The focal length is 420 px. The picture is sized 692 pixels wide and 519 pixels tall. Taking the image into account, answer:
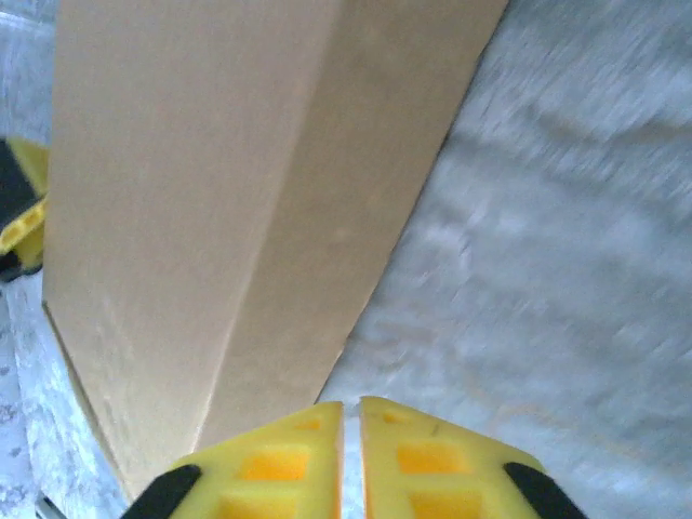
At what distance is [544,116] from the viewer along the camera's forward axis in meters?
0.102

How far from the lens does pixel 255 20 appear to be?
0.304ft

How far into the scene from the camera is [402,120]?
104mm

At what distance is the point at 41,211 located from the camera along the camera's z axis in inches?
8.66

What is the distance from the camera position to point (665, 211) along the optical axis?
8.8 cm

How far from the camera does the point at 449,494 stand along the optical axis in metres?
0.058

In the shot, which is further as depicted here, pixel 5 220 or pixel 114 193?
pixel 5 220

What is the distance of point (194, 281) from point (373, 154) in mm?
62

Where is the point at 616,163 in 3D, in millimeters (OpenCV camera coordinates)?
(60, -21, 93)

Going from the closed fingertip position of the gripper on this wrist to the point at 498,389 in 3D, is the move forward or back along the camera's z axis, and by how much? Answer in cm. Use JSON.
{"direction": "forward", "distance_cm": 2.4}

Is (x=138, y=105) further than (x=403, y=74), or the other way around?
(x=138, y=105)

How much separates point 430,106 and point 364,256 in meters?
0.046

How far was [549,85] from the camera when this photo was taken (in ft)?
0.330

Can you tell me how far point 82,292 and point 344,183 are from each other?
0.494 feet

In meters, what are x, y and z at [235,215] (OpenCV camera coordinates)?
(-0.028, -0.011, 0.105)

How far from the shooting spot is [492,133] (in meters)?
0.111

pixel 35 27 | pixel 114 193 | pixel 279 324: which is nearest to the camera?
pixel 279 324

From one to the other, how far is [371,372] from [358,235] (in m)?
0.054

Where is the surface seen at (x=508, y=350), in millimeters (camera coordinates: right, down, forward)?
(44, 25, 114)

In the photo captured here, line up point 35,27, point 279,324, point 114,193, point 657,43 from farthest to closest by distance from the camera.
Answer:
point 35,27 → point 114,193 → point 279,324 → point 657,43

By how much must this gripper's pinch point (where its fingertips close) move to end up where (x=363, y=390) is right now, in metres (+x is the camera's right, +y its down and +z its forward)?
(0.005, 0.011, 0.058)

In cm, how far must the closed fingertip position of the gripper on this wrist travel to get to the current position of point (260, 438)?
2.7

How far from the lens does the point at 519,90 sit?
0.105 m

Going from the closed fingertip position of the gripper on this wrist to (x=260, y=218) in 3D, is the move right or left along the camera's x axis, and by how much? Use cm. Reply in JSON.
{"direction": "left", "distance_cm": 2.1}

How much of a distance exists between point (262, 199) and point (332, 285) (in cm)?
4.0

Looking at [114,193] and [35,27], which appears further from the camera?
[35,27]

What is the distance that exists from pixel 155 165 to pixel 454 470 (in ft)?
0.387
